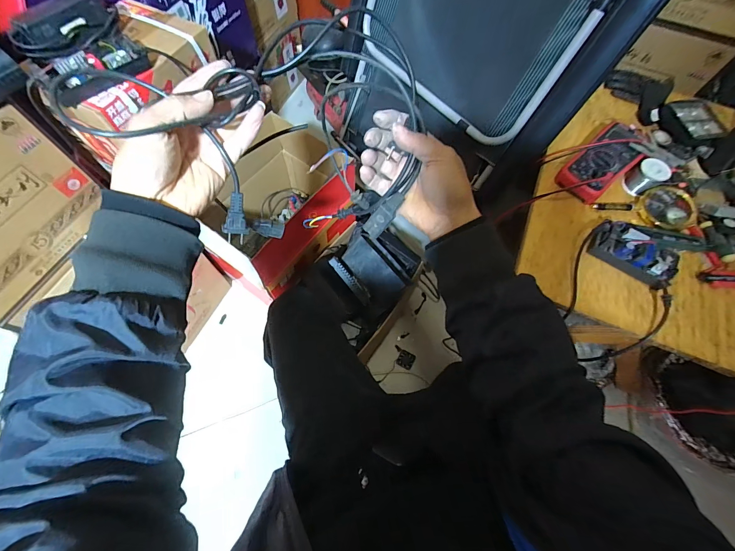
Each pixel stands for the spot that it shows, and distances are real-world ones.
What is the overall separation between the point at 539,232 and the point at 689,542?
0.471 m

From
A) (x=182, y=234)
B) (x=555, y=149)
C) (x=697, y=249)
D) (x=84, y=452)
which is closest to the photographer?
(x=84, y=452)

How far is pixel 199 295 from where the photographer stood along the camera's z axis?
0.967m

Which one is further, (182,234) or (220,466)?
(220,466)

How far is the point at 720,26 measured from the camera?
70.6cm

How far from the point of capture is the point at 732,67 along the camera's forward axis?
0.759 metres

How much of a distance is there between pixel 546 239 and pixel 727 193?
349 millimetres

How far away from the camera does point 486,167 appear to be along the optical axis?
2.495 ft

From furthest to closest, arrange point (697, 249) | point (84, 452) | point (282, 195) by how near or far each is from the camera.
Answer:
point (282, 195) → point (697, 249) → point (84, 452)

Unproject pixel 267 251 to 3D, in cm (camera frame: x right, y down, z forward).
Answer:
(-22.9, -5.6, 74.4)

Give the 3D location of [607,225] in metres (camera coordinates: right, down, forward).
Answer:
(0.408, -0.085, 0.554)

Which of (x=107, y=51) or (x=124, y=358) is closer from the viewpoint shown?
(x=124, y=358)

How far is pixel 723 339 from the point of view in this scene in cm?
51.5

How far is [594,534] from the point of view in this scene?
0.210m

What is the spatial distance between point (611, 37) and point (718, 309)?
0.468 m

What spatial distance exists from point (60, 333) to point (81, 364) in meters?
0.026

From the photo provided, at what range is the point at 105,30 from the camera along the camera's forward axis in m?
0.654

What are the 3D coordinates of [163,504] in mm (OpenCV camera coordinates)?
(-156, 176, 250)

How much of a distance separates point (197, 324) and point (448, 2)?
3.507ft

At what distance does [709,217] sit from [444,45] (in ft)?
2.054

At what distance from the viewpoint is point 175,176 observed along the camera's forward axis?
29.0 centimetres

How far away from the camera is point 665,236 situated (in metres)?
0.570

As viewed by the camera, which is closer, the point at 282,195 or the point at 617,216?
the point at 617,216
